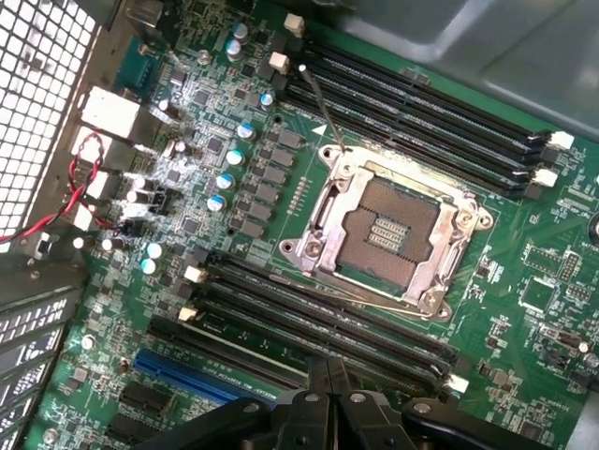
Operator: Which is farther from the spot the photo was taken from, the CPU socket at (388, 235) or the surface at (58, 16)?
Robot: The CPU socket at (388, 235)
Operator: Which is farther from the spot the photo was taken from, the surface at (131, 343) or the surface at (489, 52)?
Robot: The surface at (131, 343)
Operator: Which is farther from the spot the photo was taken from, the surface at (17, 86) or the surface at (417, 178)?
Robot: The surface at (417, 178)
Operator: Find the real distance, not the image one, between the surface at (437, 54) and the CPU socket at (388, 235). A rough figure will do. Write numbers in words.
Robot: Ninety-eight millimetres
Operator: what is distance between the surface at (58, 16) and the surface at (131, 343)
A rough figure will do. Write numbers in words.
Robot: One hundred sixty-three millimetres
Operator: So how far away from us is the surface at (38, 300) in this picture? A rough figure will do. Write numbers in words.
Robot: One hundred seventy-one millimetres
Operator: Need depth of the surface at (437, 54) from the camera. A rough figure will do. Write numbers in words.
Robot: One hundred ninety millimetres
